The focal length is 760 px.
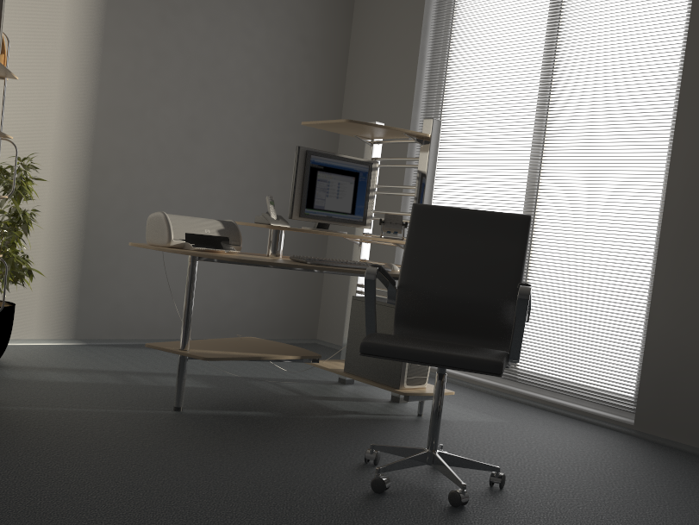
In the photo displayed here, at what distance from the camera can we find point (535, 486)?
2918 millimetres

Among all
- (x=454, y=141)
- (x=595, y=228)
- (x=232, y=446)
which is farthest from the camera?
(x=454, y=141)

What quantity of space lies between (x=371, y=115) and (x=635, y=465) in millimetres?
3376

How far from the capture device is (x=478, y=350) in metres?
2.56

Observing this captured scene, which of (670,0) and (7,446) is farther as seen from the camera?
(670,0)

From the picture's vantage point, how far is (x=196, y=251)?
349 cm

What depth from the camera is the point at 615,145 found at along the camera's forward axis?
14.1ft

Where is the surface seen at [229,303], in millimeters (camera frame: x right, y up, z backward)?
(-875, -297, -5615)

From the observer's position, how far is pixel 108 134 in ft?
16.2

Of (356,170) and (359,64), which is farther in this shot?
(359,64)

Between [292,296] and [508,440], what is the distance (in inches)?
107

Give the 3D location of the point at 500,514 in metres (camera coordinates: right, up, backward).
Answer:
(0.51, -0.86, -2.56)

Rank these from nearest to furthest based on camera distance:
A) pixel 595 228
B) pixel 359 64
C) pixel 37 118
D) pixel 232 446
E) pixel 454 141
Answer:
pixel 232 446
pixel 595 228
pixel 37 118
pixel 454 141
pixel 359 64

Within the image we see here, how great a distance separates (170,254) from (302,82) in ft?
5.48

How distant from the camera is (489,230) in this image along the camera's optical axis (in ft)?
9.96

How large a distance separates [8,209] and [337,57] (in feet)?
8.92

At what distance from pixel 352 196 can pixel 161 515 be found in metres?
2.26

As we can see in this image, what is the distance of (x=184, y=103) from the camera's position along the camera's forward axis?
5243 millimetres

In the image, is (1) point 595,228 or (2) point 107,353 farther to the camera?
(2) point 107,353

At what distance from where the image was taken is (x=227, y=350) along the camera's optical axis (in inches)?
142

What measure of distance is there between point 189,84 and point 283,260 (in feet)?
7.27

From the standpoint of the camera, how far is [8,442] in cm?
278

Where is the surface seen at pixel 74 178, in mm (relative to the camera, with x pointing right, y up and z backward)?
(-1704, 517, -4819)
